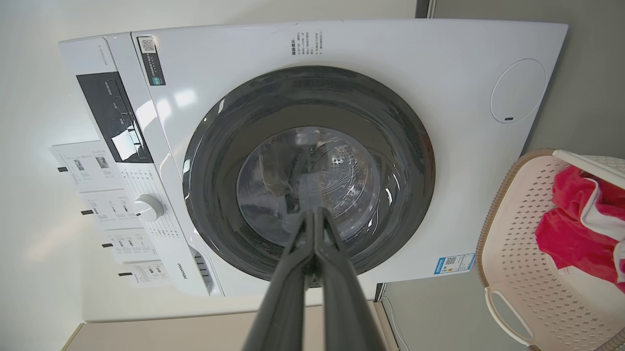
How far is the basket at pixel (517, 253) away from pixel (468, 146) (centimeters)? 21.8 cm
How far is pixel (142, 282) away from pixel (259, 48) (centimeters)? 133.8 cm
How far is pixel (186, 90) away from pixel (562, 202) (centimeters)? 57.2 cm
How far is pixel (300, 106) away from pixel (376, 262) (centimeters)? 40.2 cm
